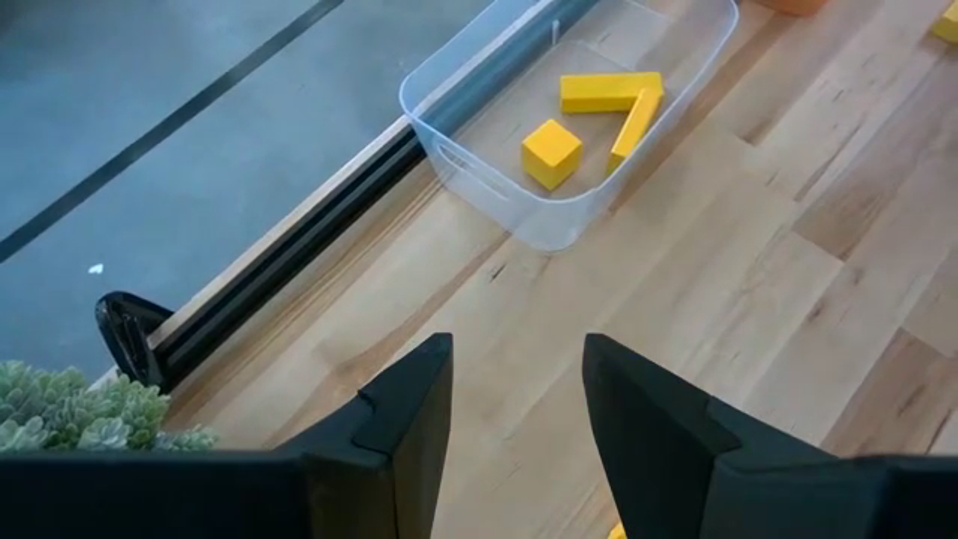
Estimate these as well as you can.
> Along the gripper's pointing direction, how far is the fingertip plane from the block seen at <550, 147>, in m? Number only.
0.241
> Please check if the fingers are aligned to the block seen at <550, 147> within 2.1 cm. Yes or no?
no
